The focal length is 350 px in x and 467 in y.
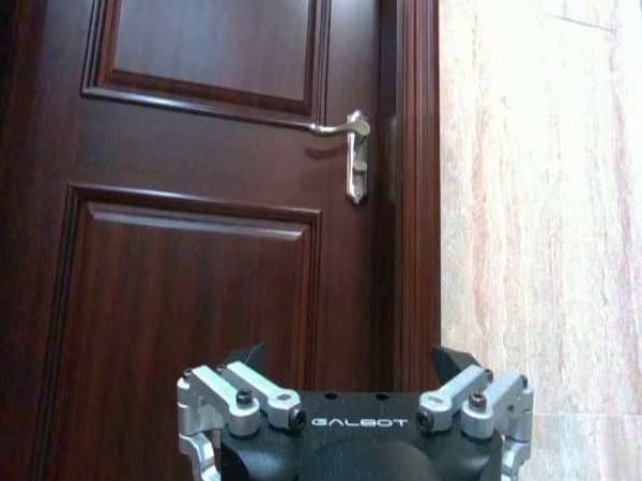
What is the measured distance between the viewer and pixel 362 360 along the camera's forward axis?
2.196 feet

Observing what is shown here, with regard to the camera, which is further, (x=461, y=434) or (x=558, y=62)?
(x=558, y=62)

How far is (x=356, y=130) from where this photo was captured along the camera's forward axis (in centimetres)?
70.6

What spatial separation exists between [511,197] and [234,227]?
52.6 centimetres

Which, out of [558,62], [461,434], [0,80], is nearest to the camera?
[461,434]

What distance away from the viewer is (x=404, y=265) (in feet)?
1.941

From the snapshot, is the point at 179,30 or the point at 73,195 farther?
the point at 179,30

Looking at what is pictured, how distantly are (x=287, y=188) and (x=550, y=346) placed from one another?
53.7 centimetres

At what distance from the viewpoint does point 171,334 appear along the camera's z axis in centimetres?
62.3

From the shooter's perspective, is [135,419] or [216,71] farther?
[216,71]

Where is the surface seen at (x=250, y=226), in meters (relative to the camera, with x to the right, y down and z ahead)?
(-0.131, -0.021, 0.665)

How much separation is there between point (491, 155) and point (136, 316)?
26.96 inches

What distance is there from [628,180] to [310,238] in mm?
663

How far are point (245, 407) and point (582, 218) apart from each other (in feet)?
2.507

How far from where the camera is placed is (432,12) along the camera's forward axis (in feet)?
2.141

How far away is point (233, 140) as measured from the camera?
676 mm

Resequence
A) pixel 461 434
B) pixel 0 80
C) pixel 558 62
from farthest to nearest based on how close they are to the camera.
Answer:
1. pixel 558 62
2. pixel 0 80
3. pixel 461 434

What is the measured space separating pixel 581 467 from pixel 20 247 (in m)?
1.008

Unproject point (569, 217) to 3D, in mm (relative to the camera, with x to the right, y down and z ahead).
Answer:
(489, -34, 665)

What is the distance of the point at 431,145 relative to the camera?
24.23 inches

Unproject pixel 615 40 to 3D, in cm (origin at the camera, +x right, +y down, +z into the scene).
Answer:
(64.8, -33.1, 74.0)

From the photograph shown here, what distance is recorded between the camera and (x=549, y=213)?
0.659 meters

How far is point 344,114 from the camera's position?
0.723 meters
